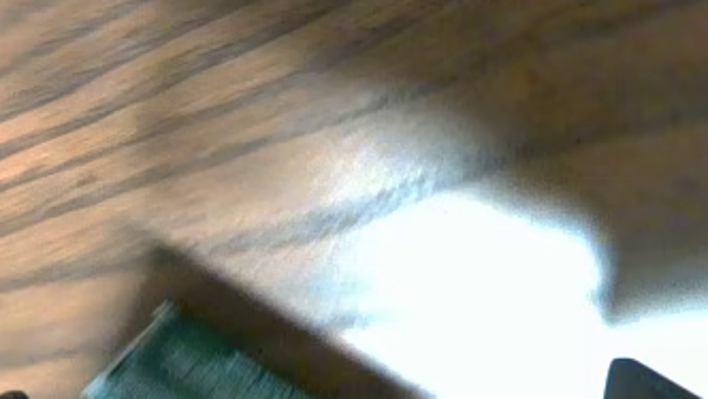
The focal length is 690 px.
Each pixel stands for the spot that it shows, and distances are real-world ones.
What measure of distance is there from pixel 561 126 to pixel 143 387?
0.254 ft

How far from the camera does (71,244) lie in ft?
0.43

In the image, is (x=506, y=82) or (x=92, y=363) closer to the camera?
(x=506, y=82)

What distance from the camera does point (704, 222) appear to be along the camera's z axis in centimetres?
10.0

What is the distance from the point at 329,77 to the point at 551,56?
0.03 metres

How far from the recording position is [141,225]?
0.12 m

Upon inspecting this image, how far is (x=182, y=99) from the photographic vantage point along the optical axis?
0.11 meters

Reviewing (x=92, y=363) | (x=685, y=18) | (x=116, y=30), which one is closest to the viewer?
(x=685, y=18)

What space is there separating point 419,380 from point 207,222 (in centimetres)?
4.6

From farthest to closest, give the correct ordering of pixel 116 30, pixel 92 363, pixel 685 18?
1. pixel 92 363
2. pixel 116 30
3. pixel 685 18

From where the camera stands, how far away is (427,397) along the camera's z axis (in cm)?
12.3

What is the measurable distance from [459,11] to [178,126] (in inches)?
1.97

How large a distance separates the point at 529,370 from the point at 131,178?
0.08 m

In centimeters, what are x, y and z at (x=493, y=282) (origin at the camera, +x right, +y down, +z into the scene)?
(2.2, 1.3, 11.2)

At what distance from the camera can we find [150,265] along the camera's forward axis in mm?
128

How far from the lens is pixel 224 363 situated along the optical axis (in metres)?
0.13

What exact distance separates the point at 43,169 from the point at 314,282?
5.6cm

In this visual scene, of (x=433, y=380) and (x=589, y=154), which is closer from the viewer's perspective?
(x=589, y=154)

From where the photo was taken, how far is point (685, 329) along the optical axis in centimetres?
10.7

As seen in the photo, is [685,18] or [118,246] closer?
[685,18]

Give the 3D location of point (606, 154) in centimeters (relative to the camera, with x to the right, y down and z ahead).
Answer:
(3.5, -0.6, 10.0)

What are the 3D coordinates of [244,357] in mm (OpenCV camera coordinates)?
(-21, 30, 130)

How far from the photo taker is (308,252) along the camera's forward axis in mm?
118
